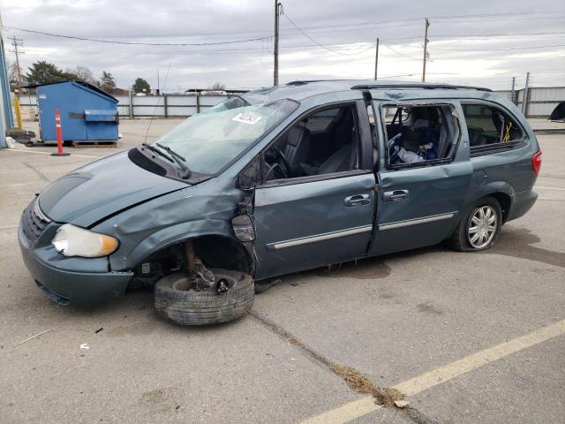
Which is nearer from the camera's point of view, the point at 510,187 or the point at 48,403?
the point at 48,403

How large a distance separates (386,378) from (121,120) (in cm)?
3736

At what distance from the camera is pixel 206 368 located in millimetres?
2924

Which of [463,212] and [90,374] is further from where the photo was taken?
[463,212]

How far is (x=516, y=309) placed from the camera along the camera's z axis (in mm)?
3824

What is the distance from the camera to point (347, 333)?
11.2 feet

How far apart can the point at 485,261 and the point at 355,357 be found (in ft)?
8.10

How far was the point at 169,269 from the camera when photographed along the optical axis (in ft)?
12.5

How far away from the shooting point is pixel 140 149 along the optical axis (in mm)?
4566

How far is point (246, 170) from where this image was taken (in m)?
3.64

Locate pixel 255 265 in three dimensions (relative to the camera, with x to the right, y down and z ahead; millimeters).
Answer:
(-209, 415, 3787)

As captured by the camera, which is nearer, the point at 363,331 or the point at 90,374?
the point at 90,374

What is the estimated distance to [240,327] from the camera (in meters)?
3.47

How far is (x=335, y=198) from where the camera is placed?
156 inches

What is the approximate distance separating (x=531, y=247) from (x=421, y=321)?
2.53 meters

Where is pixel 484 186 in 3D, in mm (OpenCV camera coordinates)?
(2014, -251, 4867)

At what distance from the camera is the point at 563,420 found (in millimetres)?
2506

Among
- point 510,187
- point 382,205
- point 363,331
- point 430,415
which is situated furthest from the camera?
point 510,187

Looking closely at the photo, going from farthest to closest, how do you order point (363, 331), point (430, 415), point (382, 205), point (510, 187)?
1. point (510, 187)
2. point (382, 205)
3. point (363, 331)
4. point (430, 415)

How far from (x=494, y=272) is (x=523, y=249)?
3.13ft

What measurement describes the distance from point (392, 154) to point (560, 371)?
7.94 feet

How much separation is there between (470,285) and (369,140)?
1.57 m

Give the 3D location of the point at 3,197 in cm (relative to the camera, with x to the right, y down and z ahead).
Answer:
(-442, -23, 770)
